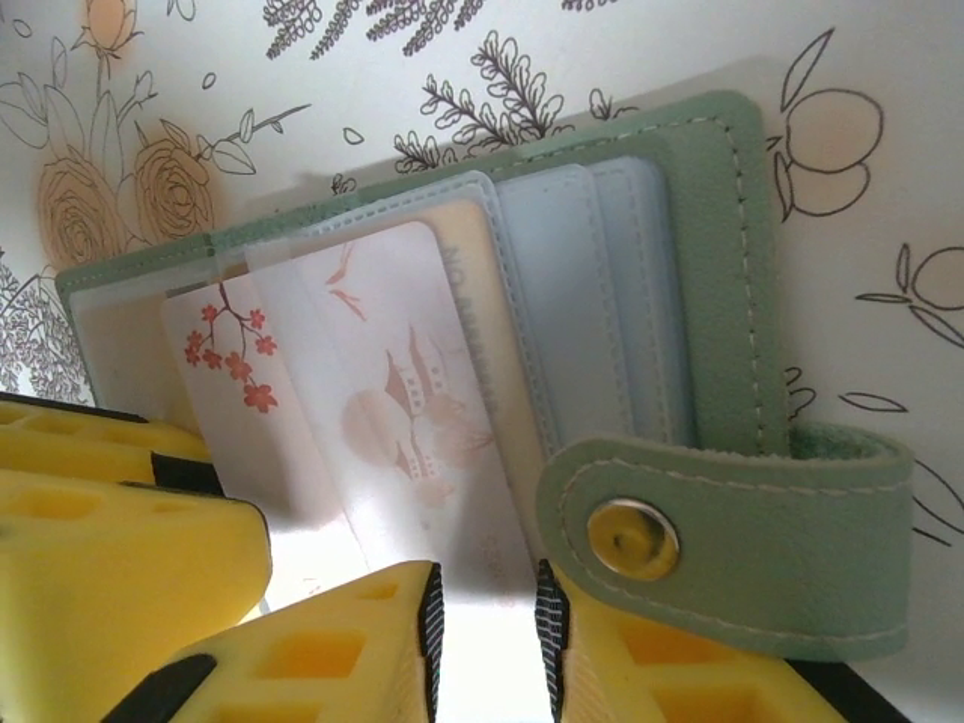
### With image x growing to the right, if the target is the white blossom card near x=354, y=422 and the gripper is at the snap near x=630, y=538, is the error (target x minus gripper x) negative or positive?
Negative.

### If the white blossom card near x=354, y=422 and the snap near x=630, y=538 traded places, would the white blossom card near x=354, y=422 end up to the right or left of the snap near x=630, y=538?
Right.

